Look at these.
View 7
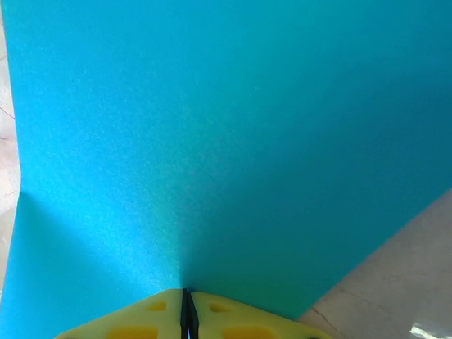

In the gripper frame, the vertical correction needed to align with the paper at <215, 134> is 5 centimetres up.
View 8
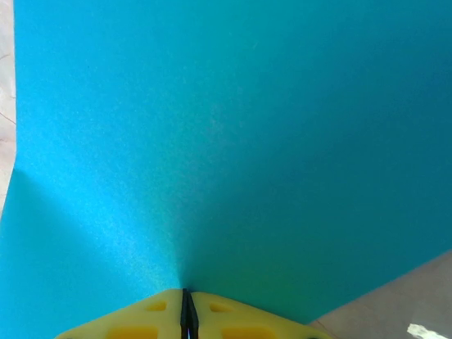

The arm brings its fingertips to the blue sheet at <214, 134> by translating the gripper 0 centimetres right, 5 centimetres up and 1 centimetre back.
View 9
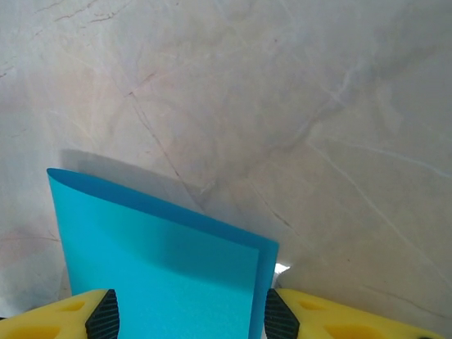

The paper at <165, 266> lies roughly 2 centimetres from the fingertips.
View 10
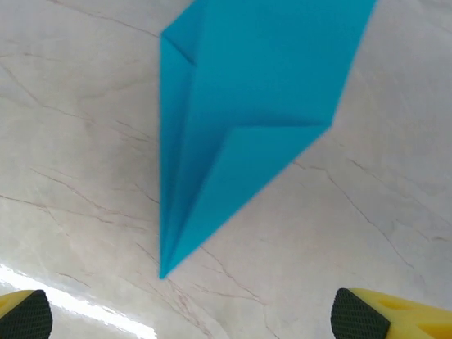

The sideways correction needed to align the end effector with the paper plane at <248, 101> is 3 centimetres right.
